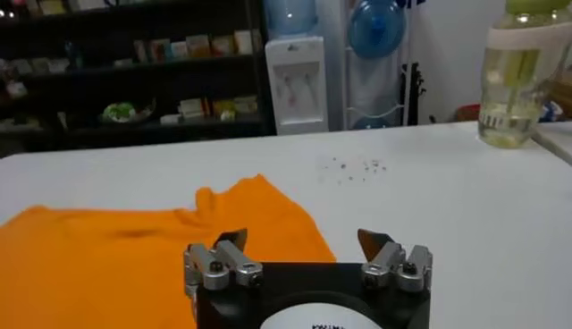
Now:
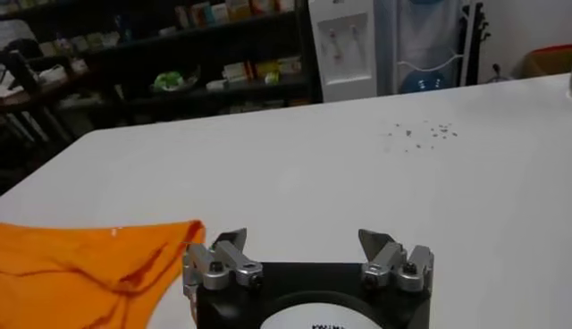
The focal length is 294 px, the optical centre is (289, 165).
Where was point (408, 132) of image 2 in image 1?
[343, 166]
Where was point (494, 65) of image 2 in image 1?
[430, 116]
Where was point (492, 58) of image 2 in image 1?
[428, 110]
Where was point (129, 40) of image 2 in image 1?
[79, 68]
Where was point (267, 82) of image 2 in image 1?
[223, 119]
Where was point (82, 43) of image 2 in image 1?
[25, 66]
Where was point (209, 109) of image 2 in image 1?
[161, 143]
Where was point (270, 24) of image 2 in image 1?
[228, 65]
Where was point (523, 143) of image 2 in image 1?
[443, 177]
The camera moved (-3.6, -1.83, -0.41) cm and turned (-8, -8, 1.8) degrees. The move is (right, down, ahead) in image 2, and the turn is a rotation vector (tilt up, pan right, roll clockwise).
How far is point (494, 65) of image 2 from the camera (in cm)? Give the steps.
In image 1: (430, 116)
Lens distortion: small
Corrected for the turn = (430, 116) rotated by (8, 8, -1.8) degrees = (489, 61)
Parallax in x = 489 - 494 = -5 px, too small to triangulate
Depth ~ 155.1 cm
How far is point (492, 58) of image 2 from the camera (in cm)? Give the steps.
In image 1: (428, 110)
Lens distortion: small
Corrected for the turn = (428, 110) rotated by (8, 8, -1.8) degrees = (487, 54)
Parallax in x = 487 - 492 = -5 px, too small to triangulate
Depth ~ 169.8 cm
